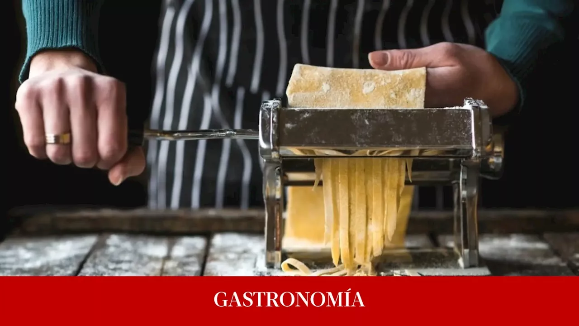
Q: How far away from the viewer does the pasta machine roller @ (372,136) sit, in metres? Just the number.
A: 0.870
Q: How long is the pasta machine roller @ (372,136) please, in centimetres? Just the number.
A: 32.0
